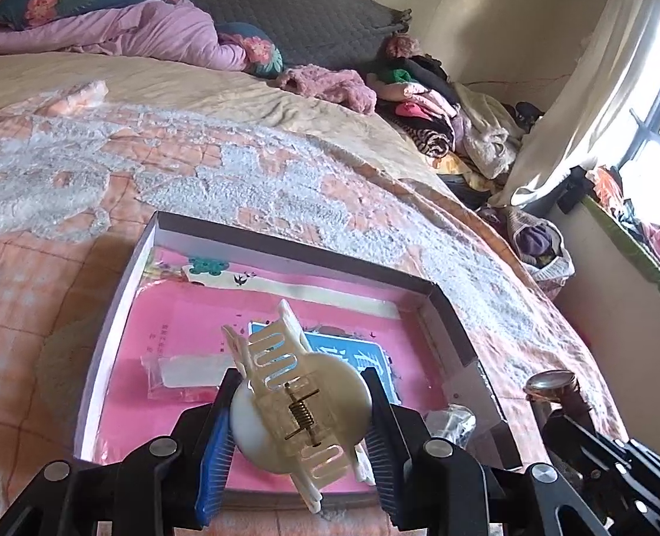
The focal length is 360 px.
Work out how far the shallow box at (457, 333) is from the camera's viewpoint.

35.0 cm

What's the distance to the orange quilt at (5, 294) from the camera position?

19.0 cm

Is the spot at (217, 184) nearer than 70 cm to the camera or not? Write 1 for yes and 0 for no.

1

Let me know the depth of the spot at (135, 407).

18.5 cm

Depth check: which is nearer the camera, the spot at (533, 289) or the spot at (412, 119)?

the spot at (533, 289)

